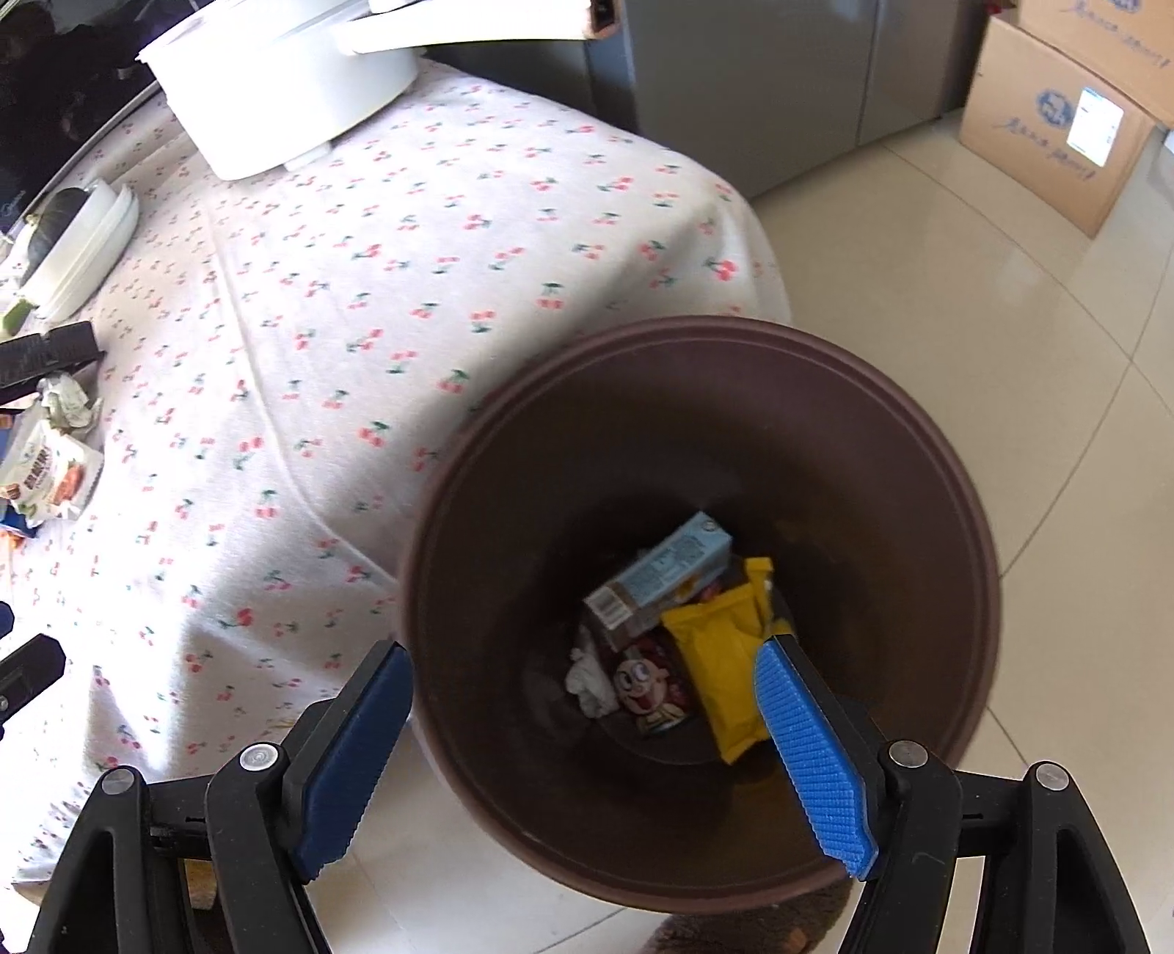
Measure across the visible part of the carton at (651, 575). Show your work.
Actual span ≈ 4.8 cm
Opposite edges: (639, 558), (675, 606)
Span in the image = √((675 − 639)² + (606 − 558)²) = 60 px
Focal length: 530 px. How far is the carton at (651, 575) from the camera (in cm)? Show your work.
Distance = focal length × actual span ÷ span in the image = 530 × 4.8 ÷ 60 = 42.4 cm
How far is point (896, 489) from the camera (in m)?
0.24
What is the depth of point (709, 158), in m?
0.48
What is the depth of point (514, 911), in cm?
38.4
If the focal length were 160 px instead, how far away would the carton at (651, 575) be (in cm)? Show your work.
Distance = focal length × actual span ÷ span in the image = 160 × 4.8 ÷ 60 = 12.8 cm
